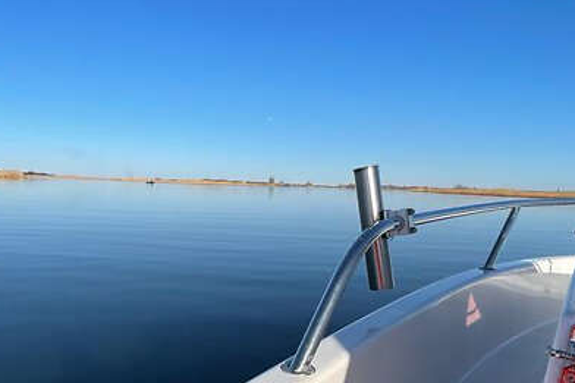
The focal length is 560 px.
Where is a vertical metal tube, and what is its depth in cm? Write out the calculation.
Location: (368, 220)
Endpoints: (365, 166), (382, 289)
Span in pixels = √((382 − 365)² + (289 − 166)²) = 124 px
Actual span ≈ 24.6 cm
Distance = focal length × actual span ÷ span in pixels = 560 × 24.6 ÷ 124 = 111.1 cm
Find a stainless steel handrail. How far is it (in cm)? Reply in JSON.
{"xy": [398, 228], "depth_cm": 112.1}
